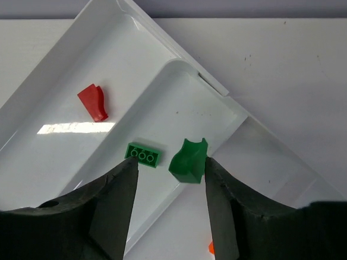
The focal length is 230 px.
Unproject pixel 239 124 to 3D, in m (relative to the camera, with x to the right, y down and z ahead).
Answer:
(0.056, -0.005, 0.198)

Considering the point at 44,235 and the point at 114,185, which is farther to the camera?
the point at 114,185

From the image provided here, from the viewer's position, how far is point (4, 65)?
24.1 centimetres

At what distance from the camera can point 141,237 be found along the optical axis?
237 mm

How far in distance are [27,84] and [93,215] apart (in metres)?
0.18

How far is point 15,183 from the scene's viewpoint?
0.800 feet

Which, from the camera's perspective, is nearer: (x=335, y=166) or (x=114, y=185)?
(x=114, y=185)

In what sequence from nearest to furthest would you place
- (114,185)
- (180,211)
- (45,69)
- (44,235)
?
(44,235) → (114,185) → (45,69) → (180,211)

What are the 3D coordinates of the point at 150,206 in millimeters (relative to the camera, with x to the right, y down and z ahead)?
(-23, 77, 233)

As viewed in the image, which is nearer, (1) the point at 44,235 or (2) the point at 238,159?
(1) the point at 44,235

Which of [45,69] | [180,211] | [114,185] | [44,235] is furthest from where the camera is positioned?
[180,211]

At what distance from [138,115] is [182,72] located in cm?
6.0

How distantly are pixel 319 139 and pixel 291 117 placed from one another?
0.04 metres

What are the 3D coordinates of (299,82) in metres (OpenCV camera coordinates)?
(0.122, -0.046, 0.223)

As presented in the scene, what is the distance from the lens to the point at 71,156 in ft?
0.78

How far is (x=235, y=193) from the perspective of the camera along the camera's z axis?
8.6 centimetres

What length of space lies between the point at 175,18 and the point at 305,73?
0.14m

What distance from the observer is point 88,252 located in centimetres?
7.2

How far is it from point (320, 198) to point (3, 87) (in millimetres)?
339

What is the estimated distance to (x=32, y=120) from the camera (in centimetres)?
23.9

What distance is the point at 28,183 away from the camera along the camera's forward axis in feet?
0.80

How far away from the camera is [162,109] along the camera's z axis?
0.23 metres

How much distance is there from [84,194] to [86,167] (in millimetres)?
159
